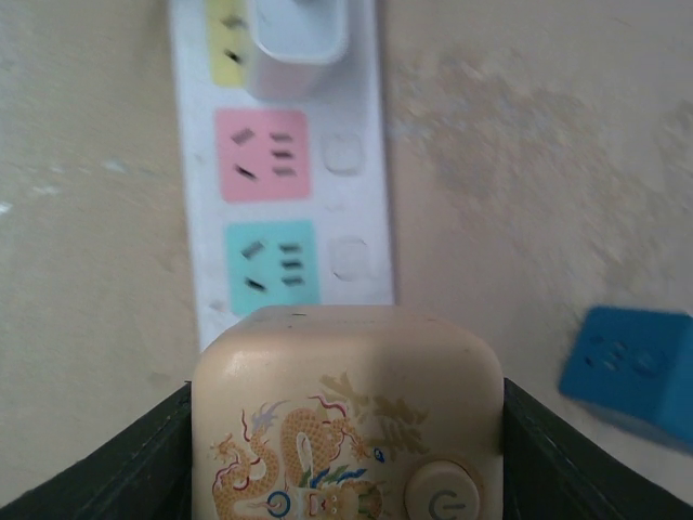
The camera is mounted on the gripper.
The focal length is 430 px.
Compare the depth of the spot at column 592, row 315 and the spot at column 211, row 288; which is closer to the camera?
the spot at column 211, row 288
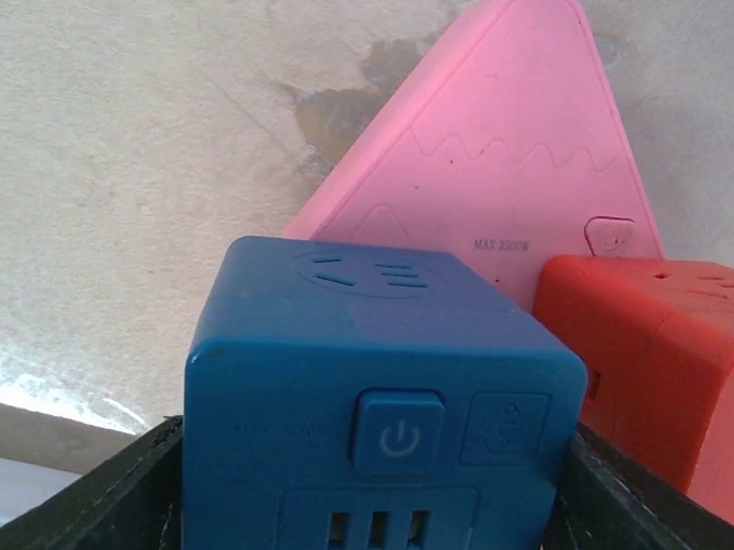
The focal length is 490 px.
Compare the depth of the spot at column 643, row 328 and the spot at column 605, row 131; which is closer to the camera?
the spot at column 643, row 328
